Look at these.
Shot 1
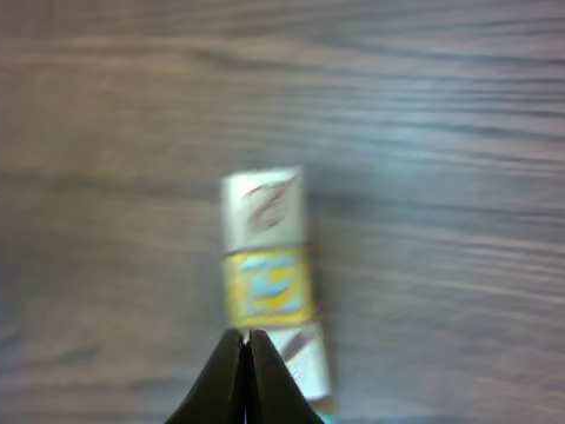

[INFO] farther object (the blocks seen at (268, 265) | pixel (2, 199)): pixel (2, 199)
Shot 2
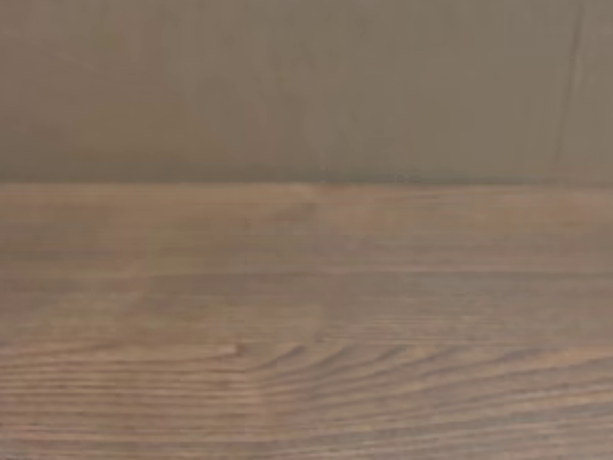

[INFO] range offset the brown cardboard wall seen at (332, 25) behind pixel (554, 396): 214 mm
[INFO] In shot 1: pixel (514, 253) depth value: 170 mm
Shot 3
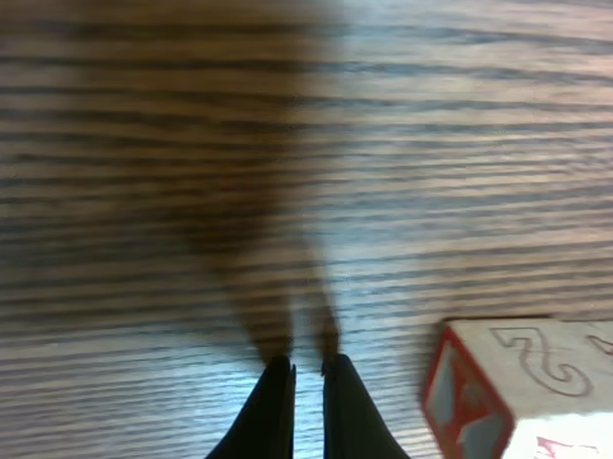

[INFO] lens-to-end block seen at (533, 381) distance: 81 mm
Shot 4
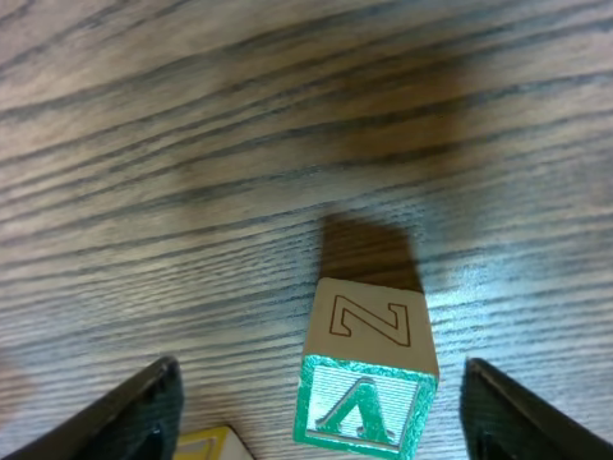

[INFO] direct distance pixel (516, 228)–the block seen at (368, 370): 51 mm
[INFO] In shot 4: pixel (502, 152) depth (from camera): 93 mm
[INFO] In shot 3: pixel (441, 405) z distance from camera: 98 mm
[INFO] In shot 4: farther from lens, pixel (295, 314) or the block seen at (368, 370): pixel (295, 314)
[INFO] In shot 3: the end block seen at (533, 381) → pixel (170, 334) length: 75 mm
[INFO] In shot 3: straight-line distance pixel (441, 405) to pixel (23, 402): 95 mm
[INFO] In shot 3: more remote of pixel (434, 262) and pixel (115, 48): pixel (434, 262)
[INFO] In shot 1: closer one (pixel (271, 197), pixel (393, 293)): pixel (271, 197)
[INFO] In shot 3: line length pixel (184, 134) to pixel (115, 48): 16 mm
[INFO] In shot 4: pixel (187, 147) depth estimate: 104 mm
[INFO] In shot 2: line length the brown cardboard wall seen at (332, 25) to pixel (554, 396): 357 mm
